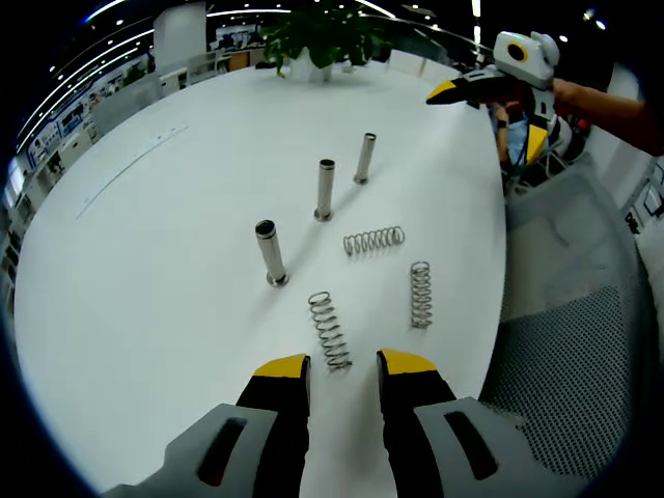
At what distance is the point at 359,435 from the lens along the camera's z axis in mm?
106

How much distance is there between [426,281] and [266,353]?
0.14m

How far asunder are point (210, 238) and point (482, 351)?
0.26 m

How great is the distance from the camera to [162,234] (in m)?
0.17

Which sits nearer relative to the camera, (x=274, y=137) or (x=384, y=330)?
(x=384, y=330)

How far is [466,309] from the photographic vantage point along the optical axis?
0.17m

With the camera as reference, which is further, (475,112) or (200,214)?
(475,112)

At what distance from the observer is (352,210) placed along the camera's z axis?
21.4 centimetres

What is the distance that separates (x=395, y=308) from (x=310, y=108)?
407 mm

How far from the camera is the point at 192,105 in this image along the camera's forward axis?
15.90 inches

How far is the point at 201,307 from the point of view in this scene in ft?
0.46

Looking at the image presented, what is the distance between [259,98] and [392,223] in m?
0.47

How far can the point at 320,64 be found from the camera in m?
0.44

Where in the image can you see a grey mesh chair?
(561,352)

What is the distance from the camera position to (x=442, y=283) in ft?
0.58

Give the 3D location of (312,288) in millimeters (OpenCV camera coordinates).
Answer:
(-21, 27, 162)

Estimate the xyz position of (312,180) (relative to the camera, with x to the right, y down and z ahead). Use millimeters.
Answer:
(-31, -81, 235)

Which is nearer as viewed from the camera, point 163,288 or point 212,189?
point 163,288
